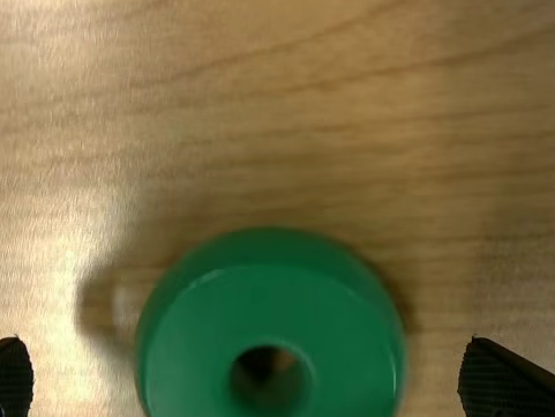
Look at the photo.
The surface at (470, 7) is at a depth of 3.7 in.
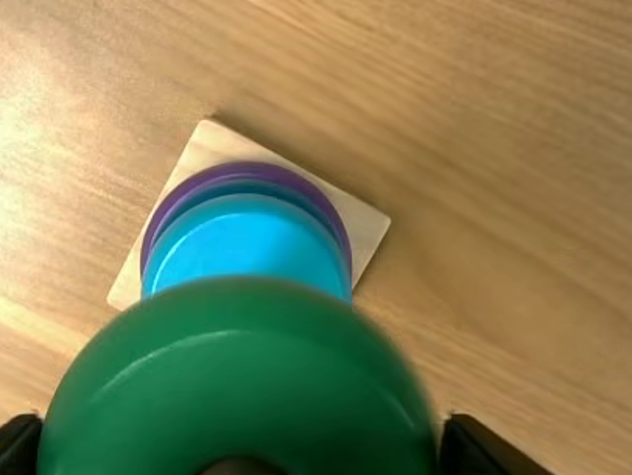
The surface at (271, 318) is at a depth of 3.2 in.
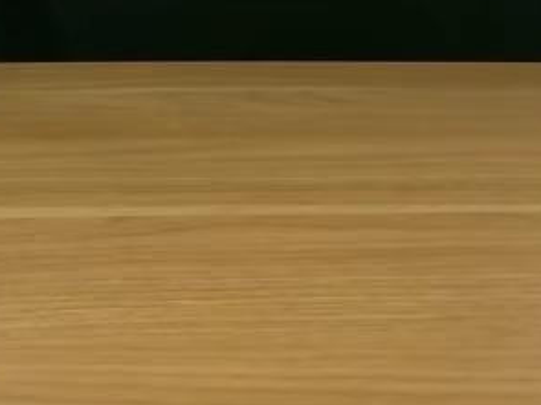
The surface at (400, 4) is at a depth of 27.8 in.
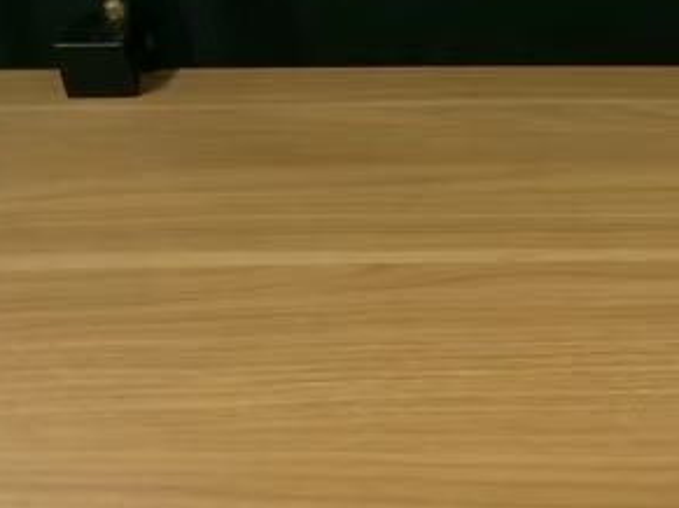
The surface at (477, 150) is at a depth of 19.6 in.
